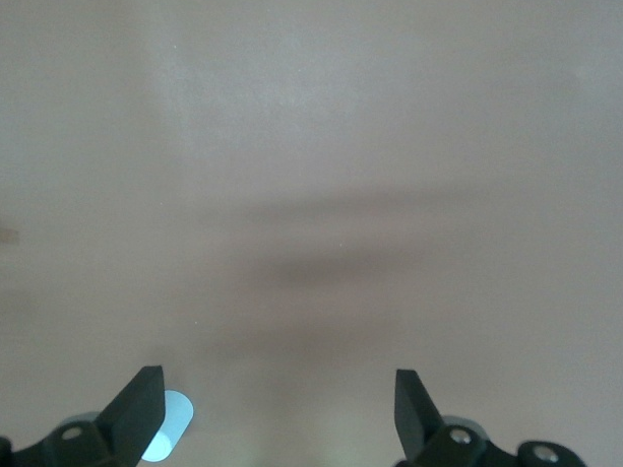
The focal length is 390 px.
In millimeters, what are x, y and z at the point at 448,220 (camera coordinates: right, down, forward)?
(200, -19, 573)

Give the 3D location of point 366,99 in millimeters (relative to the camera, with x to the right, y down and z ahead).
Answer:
(74, -181, 531)

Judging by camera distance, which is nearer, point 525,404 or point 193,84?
point 193,84

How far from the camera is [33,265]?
58.5 centimetres

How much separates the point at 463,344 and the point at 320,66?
471 millimetres

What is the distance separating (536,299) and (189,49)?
621 millimetres

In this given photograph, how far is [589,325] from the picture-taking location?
0.616 meters

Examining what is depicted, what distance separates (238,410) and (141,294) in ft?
0.817

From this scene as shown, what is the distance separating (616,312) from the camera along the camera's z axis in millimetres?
610

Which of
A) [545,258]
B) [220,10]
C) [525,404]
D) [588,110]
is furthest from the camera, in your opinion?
[525,404]

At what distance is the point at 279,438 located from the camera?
66.4cm

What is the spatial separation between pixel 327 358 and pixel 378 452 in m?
0.204

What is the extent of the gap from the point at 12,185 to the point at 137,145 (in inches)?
7.64

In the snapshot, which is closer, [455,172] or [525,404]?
[455,172]

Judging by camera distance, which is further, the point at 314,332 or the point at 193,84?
the point at 314,332

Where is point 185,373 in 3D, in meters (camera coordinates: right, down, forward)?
(-0.204, 0.226, 0.632)

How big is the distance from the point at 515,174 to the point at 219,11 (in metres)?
0.460

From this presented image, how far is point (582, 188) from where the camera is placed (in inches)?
22.14

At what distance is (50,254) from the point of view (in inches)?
22.88

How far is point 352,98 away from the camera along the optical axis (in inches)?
20.90

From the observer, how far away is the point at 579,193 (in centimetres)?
56.4

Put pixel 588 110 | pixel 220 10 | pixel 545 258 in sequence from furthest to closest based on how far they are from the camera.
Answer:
pixel 545 258
pixel 588 110
pixel 220 10

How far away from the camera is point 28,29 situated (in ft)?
1.661
